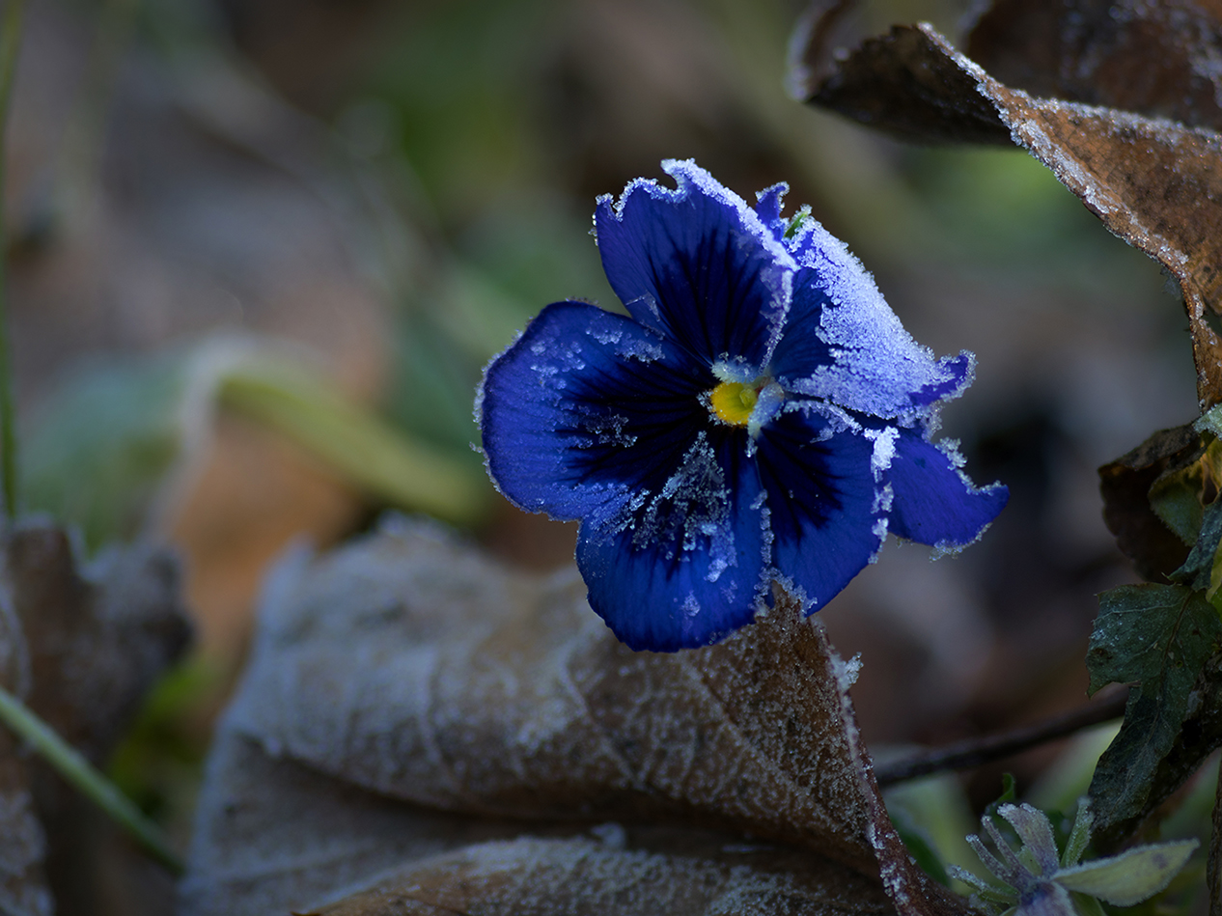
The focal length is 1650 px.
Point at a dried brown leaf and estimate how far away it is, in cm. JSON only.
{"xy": [562, 707], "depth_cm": 16.2}
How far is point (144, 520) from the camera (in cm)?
23.2
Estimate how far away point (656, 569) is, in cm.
13.5
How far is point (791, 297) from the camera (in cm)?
13.3
